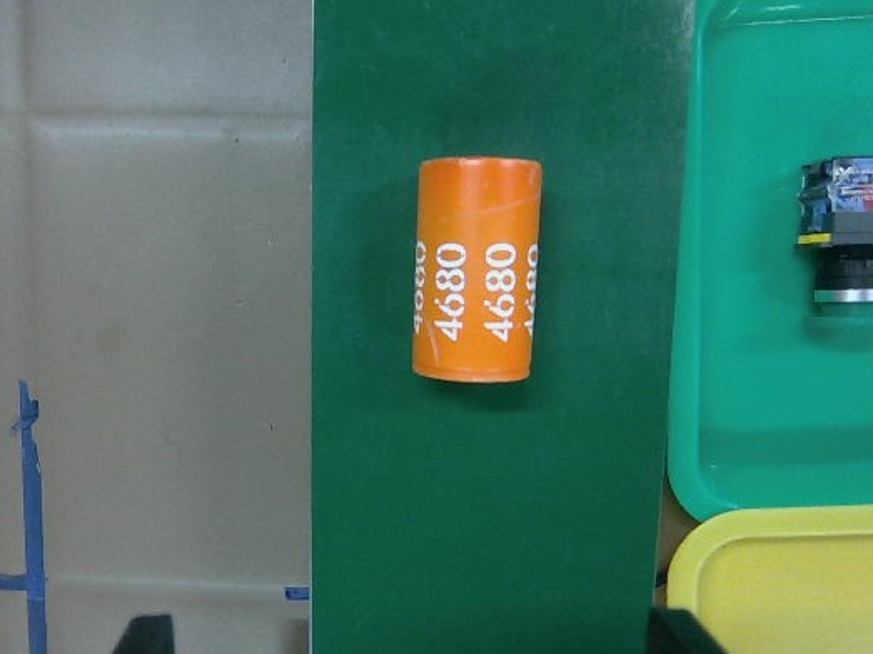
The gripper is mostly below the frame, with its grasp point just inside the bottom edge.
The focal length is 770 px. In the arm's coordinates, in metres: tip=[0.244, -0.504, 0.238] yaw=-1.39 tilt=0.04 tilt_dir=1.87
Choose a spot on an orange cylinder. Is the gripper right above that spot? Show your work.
Orange cylinder: pixel (476, 221)
Spot straight below the gripper: (396, 450)
Error right in the image: about 0.030 m
Error up in the image: about 0.093 m
Image right, in the arm's axes = (cos(yaw), sin(yaw)) = (cos(-1.39), sin(-1.39)) = (0.180, -0.984)
Image up, in the arm's axes = (-sin(yaw), cos(yaw)) = (0.984, 0.180)
Move = error right * image right + error up * image up = 0.030 * (0.180, -0.984) + 0.093 * (0.984, 0.180) = (0.097, -0.013) m
New position = tip + move = (0.244, -0.504) + (0.097, -0.013) = (0.341, -0.517) m
Distance to move = sqrt(0.097^2 + (-0.013)^2) = 0.098 m
Lined up (within 0.02 m)? 0.098 >= 0.02, so no
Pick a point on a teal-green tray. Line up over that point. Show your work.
Teal-green tray: pixel (773, 407)
Spot straight below the gripper: (396, 450)
Error right in the image: about 0.188 m
Error up in the image: about 0.004 m
Image right, in the arm's axes = (cos(yaw), sin(yaw)) = (cos(-1.39), sin(-1.39)) = (0.180, -0.984)
Image up, in the arm's axes = (-sin(yaw), cos(yaw)) = (0.984, 0.180)
Move = error right * image right + error up * image up = 0.188 * (0.180, -0.984) + 0.004 * (0.984, 0.180) = (0.038, -0.184) m
New position = tip + move = (0.244, -0.504) + (0.038, -0.184) = (0.282, -0.688) m
Distance to move = sqrt(0.038^2 + (-0.184)^2) = 0.188 m
Already lined up (within 0.02 m)? 0.188 >= 0.02, so no
